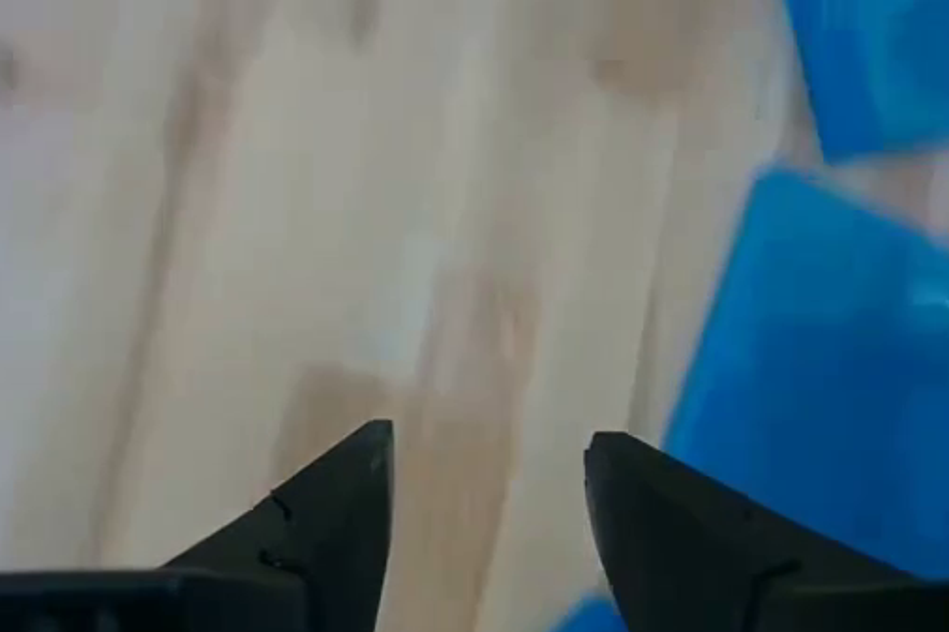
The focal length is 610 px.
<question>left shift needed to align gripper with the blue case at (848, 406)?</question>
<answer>no</answer>
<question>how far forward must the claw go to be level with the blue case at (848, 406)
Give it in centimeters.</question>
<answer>16.2</answer>
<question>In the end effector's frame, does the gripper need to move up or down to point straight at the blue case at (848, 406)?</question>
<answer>down</answer>
